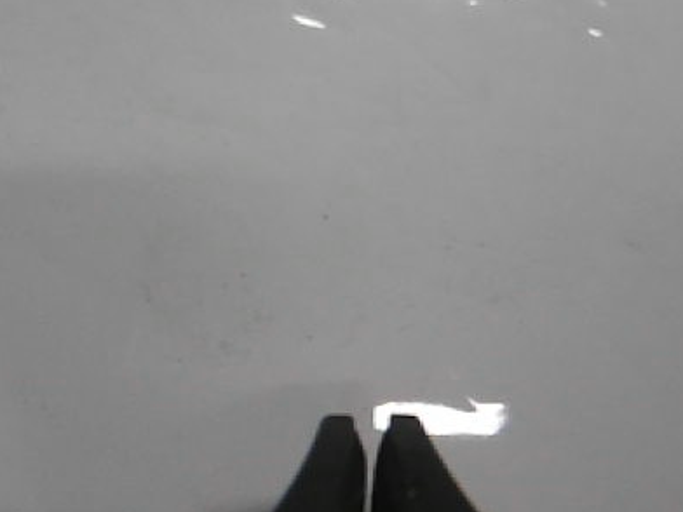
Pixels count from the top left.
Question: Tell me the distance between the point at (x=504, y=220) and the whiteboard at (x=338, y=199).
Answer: approximately 3.1cm

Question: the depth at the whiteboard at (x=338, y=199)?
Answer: approximately 15.7cm

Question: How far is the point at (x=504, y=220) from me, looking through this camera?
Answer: approximately 15.8cm

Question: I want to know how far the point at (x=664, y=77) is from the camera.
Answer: approximately 16.1cm

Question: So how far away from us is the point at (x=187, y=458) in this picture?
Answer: approximately 15.2cm

